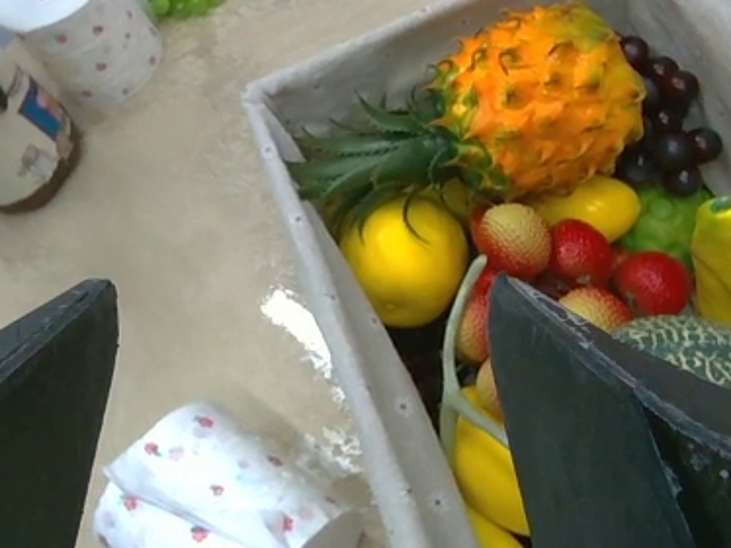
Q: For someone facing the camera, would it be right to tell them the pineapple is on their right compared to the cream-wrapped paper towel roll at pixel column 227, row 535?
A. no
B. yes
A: A
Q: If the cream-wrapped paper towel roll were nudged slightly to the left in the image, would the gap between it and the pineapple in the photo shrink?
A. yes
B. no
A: B
